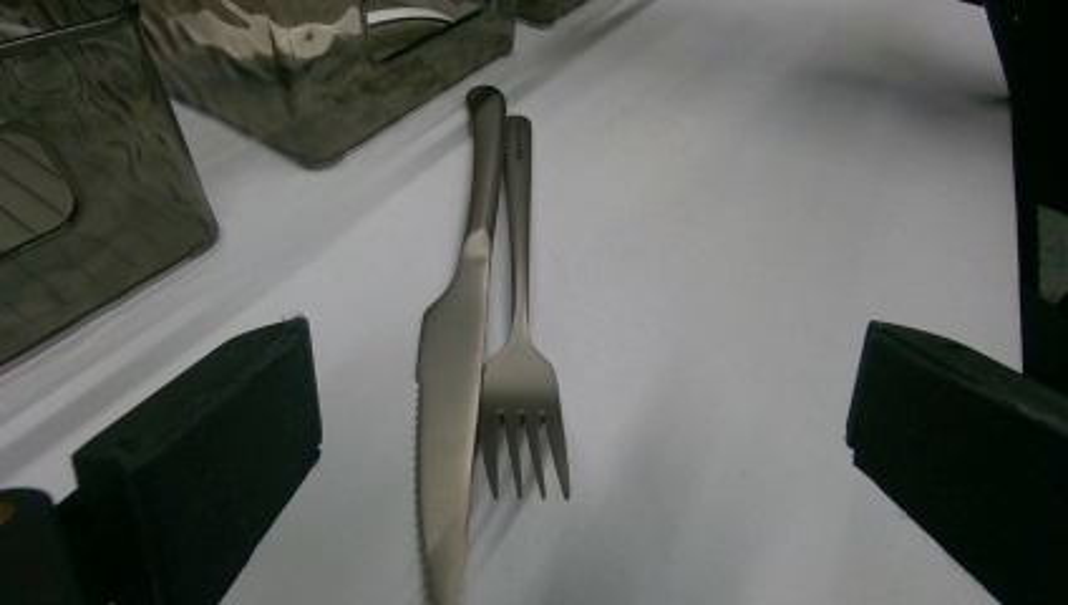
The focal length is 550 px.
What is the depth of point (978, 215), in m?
0.26
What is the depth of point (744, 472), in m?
0.16
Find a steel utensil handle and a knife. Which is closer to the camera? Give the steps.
Steel utensil handle: pixel (484, 97), depth ≈ 26.1 cm
Knife: pixel (454, 321), depth ≈ 17.9 cm
Compare the depths: 17.9 < 26.1
Closer: knife
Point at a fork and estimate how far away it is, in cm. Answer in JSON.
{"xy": [520, 389], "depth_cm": 16.5}
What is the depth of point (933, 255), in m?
0.23
